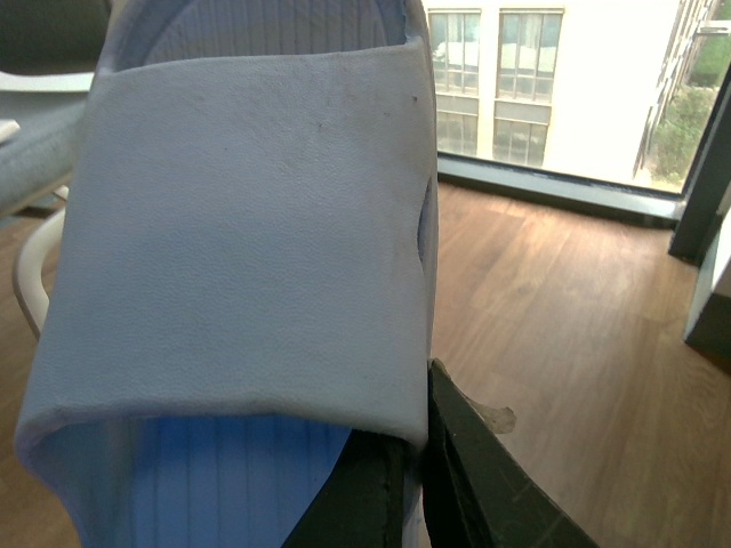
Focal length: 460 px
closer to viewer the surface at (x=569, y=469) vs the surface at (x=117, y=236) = the surface at (x=117, y=236)
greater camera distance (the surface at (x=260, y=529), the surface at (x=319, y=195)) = the surface at (x=260, y=529)
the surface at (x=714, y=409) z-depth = 25.6 inches
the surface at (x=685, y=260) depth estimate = 35.9 inches
